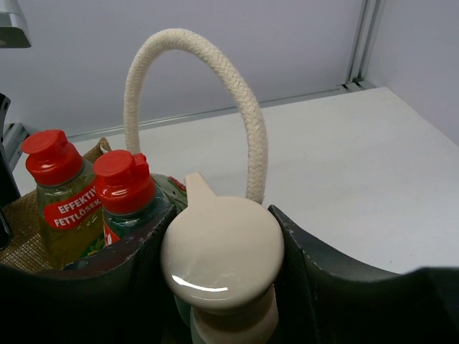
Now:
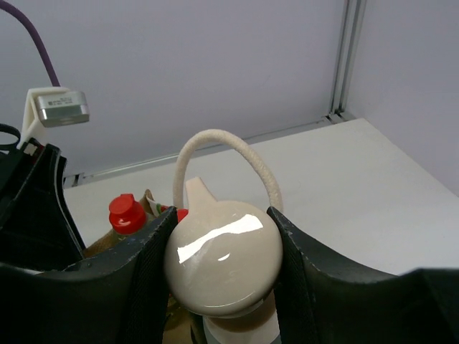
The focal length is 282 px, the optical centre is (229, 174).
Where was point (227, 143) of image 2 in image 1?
[187, 49]
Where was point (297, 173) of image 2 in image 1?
[303, 143]
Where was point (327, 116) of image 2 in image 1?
[343, 85]
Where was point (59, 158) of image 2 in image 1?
moved
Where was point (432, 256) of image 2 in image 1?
out of view
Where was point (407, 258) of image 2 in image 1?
[430, 248]
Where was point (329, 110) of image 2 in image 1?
[346, 78]
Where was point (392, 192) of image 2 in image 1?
[416, 170]
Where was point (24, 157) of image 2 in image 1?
moved
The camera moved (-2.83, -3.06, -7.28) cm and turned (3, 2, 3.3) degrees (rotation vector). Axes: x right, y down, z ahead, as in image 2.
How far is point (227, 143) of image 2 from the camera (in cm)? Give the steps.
Same point in image 1: (187, 49)
Lens distortion: small
With the camera's turn undone = (187, 49) rotated by (-3, -2, -3.3) degrees = (171, 68)
Parallax in y = 68 − 143 = -75 px
Pixels from centre = 68 − 174 = -106 px
Depth = (focal length × move down − pixels from centre × move ahead) / parallax = (282 × (-3.06) − (-106) × (-7.28)) / (-75) = (-862.92 − 771.68) / (-75) = -1634.6 / (-75) = 21.8 cm
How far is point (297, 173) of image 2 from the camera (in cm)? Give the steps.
Same point in image 1: (303, 143)
Lens distortion: small
With the camera's turn undone = (303, 143) rotated by (-3, -2, -3.3) degrees = (291, 154)
Parallax in y = 154 − 173 = -19 px
Pixels from centre = 154 − 174 = -20 px
Depth = (focal length × move down − pixels from centre × move ahead) / parallax = (282 × (-3.06) − (-20) × (-7.28)) / (-19) = (-862.92 − 145.6) / (-19) = -1008.52 / (-19) = 53.1 cm
